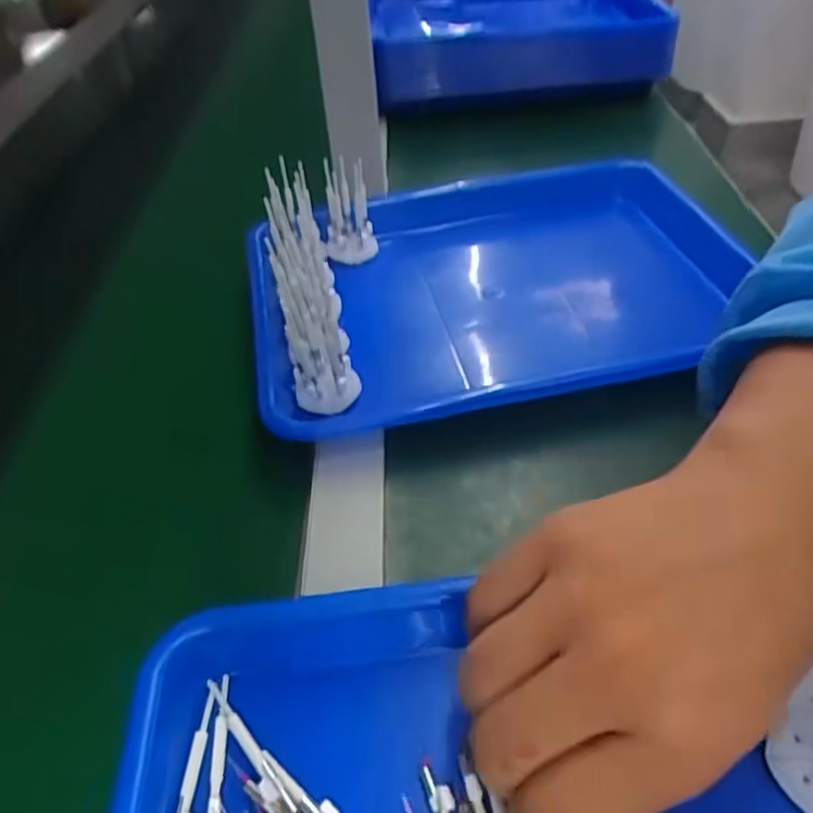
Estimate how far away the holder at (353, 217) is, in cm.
50.1
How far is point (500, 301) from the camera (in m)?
0.450
